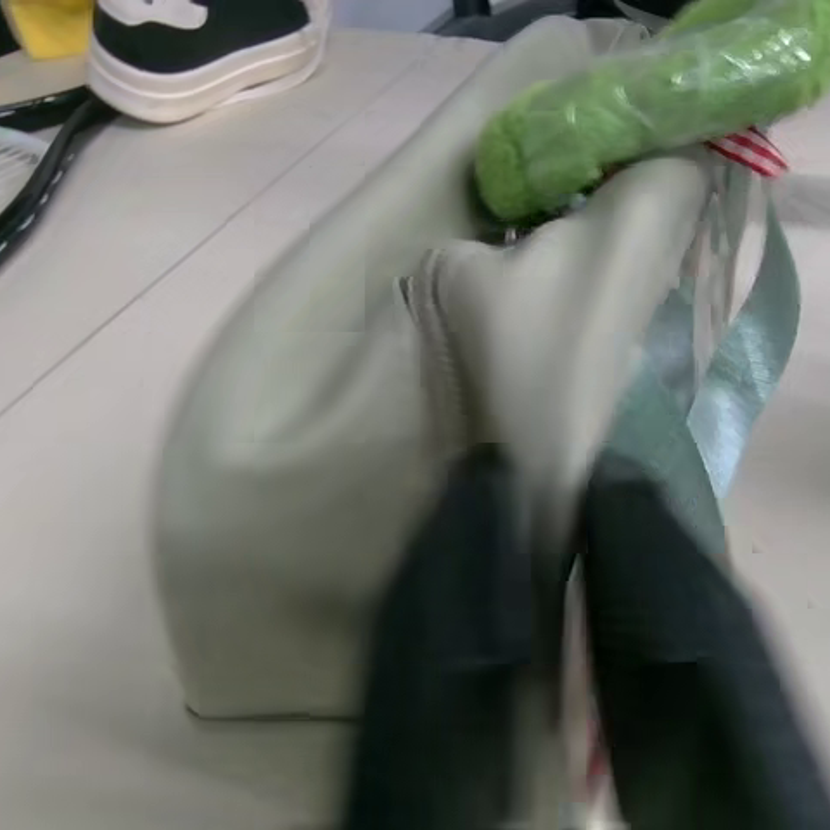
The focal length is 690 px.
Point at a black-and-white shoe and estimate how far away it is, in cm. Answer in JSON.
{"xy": [166, 59], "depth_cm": 48.3}
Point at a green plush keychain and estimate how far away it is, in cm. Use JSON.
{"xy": [735, 64], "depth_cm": 12.3}
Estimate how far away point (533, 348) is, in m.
0.10
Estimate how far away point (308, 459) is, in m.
0.10
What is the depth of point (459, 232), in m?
0.14
